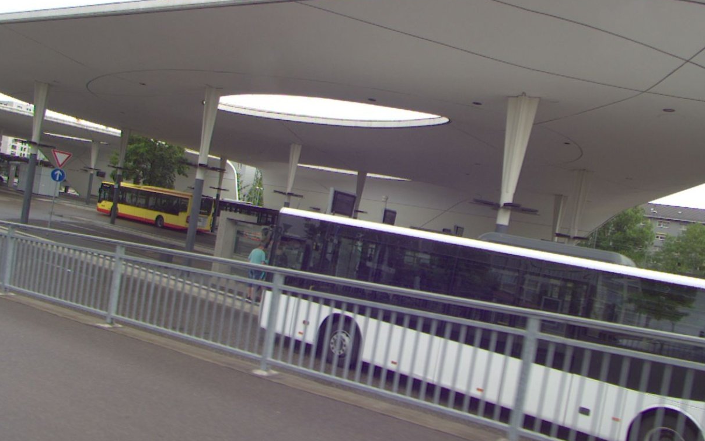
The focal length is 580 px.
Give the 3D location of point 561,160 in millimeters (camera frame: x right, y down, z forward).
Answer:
(8256, -2243, 22558)

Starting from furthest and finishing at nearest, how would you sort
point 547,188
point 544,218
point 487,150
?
point 544,218 > point 547,188 > point 487,150

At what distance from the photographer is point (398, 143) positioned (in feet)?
90.2

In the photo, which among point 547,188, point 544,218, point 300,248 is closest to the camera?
point 300,248

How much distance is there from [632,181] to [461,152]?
286 inches

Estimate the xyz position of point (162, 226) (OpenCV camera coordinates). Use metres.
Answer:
(-15.41, 0.55, 47.71)

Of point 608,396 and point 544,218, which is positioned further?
point 544,218

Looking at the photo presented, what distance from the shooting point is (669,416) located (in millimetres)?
8644

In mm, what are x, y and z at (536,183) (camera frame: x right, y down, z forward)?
(9830, -1867, 30529)

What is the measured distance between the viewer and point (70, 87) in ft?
88.4

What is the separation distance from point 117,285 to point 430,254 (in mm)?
6099

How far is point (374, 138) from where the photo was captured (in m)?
28.0

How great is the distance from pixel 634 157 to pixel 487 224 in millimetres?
28323

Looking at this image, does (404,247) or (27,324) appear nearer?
(27,324)

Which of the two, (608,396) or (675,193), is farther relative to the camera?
(675,193)

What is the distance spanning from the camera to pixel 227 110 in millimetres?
29854

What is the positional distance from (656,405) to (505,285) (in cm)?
387

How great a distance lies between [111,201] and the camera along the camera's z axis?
51.7 m

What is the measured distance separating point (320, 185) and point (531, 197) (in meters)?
24.7

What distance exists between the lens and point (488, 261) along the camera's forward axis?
10578 mm

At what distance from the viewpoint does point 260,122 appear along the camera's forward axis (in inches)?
1193

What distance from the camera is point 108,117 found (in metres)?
36.5

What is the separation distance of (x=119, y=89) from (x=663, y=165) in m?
21.5
